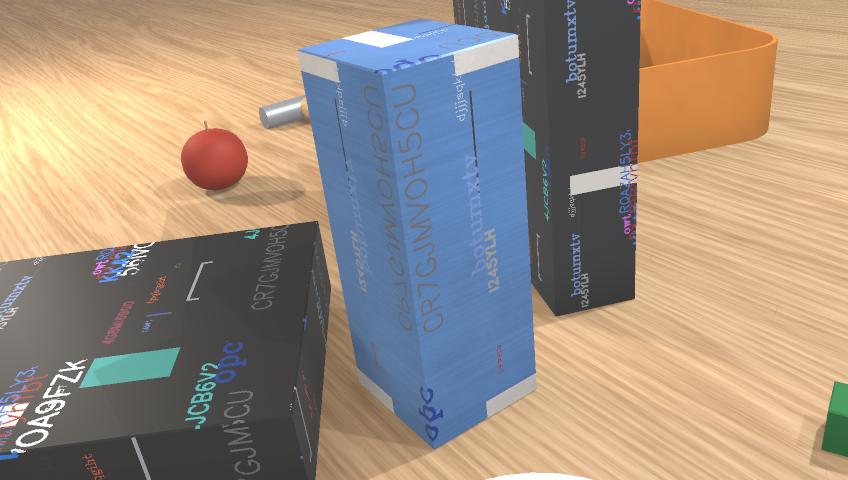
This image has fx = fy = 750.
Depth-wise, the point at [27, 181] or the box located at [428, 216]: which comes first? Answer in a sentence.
The box located at [428, 216] is nearer the lens.
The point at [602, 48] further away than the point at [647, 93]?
No.
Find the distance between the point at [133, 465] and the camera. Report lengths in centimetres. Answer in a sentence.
I'd estimate 34.0 centimeters.
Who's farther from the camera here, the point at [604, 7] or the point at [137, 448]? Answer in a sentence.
The more distant is the point at [604, 7].
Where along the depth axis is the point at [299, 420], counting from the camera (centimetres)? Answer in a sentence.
Its depth is about 34.9 centimeters.
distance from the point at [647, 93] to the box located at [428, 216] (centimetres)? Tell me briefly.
Looks like 39.2 centimeters.
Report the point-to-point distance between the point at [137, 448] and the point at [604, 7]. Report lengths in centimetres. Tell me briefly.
Around 31.7 centimeters, point to point.
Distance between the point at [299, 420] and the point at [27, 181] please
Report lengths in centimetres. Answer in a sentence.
It's about 62.1 centimeters.
